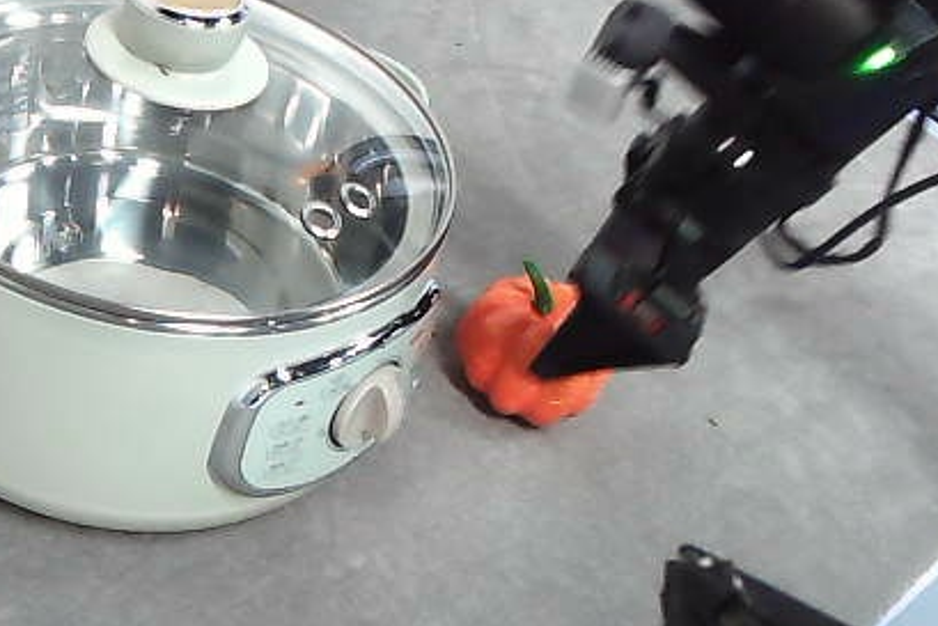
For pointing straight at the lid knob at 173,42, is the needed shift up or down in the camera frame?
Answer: up
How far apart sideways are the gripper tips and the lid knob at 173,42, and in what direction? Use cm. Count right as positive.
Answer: -5.2
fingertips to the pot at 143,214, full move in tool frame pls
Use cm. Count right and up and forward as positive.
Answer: [-9.1, -3.8, 41.6]
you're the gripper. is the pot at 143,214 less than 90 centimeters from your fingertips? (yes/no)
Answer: Yes
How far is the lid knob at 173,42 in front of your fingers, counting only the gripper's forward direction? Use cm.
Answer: 27.4
